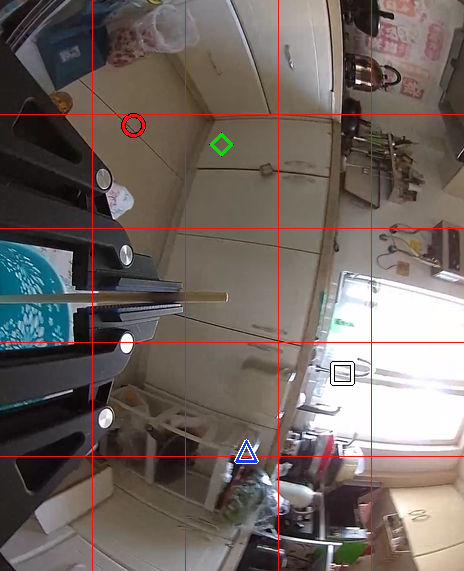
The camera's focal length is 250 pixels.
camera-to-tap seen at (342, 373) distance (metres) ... 1.294
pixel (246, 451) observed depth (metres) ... 0.692
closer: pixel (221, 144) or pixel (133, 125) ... pixel (133, 125)
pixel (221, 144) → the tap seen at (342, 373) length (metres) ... 1.474
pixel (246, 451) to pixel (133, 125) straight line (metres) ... 1.316
